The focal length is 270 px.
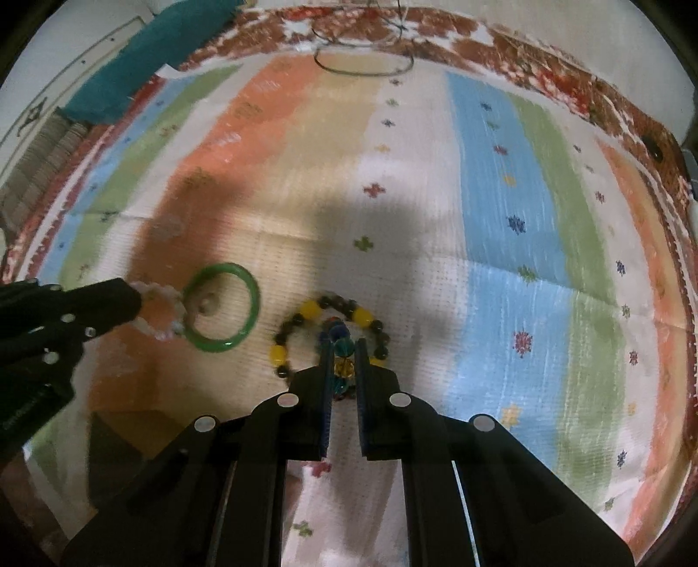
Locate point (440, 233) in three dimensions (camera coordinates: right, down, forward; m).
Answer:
(0.077, -0.043, 0.213)

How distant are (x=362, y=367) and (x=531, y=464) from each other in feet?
0.226

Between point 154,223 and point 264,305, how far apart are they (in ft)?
0.542

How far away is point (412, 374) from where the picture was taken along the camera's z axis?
17.4cm

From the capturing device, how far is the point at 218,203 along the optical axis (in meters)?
0.232

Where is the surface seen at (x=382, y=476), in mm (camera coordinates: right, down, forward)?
(23, 128, 147)

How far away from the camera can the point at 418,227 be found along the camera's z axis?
0.216 m

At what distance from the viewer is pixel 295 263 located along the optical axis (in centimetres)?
20.8

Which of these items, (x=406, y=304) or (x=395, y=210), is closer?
(x=406, y=304)

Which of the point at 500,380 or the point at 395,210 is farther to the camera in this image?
the point at 395,210

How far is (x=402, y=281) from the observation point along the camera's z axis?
7.79 inches

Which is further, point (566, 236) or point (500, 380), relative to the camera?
point (566, 236)

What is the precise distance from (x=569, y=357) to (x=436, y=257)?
0.156m

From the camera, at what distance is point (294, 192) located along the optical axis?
0.235m

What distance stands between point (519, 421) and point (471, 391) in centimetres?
5.3

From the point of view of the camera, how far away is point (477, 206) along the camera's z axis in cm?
22.6

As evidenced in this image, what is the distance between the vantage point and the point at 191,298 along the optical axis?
199 millimetres
